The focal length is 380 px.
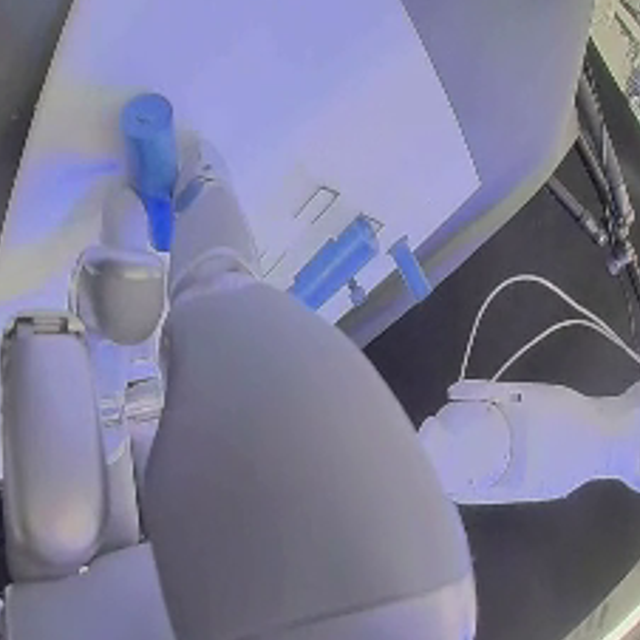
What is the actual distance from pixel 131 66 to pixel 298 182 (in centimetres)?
9.6

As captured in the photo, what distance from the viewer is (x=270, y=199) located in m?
0.165

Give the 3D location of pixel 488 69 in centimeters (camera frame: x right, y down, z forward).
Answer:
(10.7, -11.5, 20.7)

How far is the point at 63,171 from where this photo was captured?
0.288 ft

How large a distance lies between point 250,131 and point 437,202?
0.777 ft

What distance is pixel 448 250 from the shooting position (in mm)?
551

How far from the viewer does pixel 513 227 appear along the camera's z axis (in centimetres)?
72.6

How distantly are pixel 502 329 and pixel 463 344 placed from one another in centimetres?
8.3

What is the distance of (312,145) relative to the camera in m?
0.156

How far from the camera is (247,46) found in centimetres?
9.9

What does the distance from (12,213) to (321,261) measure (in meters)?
0.148

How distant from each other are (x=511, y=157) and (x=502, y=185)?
75mm

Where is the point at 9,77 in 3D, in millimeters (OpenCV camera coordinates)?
(-70, -48, 62)

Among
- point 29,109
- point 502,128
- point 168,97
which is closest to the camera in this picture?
point 29,109

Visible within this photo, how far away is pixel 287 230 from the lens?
0.593 feet

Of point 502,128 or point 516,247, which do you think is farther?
point 516,247

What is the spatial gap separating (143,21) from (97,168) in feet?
0.131

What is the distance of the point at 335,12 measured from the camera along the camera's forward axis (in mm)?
109

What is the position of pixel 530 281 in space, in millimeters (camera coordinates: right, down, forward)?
(420, -56, 721)

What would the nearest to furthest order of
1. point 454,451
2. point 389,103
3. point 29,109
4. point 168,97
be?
point 29,109, point 168,97, point 389,103, point 454,451

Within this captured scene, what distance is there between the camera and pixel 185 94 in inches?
3.84

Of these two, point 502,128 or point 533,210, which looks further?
point 533,210

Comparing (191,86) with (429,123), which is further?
(429,123)
